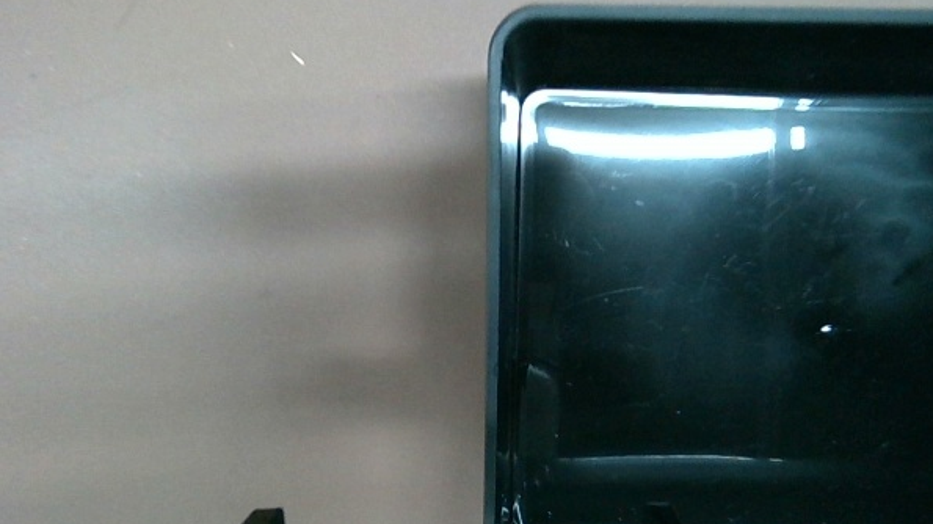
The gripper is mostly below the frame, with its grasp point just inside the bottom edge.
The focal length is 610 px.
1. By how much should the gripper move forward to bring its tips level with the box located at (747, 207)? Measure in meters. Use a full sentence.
The along-axis distance from the fingertips to the box located at (747, 207) works out to 0.118 m.
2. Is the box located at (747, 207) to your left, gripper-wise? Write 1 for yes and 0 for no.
0
